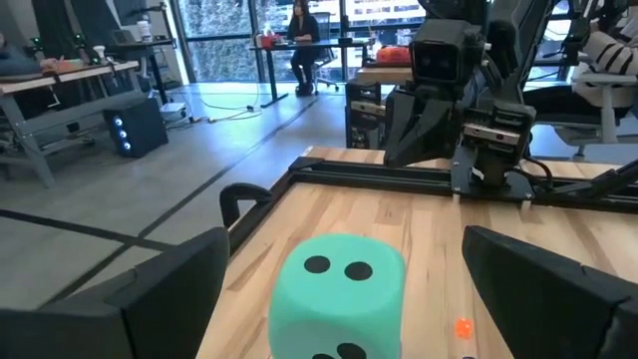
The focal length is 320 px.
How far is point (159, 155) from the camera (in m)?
3.323
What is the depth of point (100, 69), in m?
3.118
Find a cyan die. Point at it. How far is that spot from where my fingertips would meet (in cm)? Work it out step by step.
Where the fingertips would meet: at (350, 238), depth ≈ 11.0 cm
Cyan die: at (334, 297), depth ≈ 18.6 cm
Ahead = object depth − fingertip depth = 18.6 − 11.0 = 7.6 cm
Right of the fingertips ≈ -0.2 cm
Down from the fingertips ≈ 4.7 cm
Total distance = √(ahead² + right² + down²) = √(7.6² + (-0.2)² + 4.7²) = 8.9 cm
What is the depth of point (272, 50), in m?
4.555
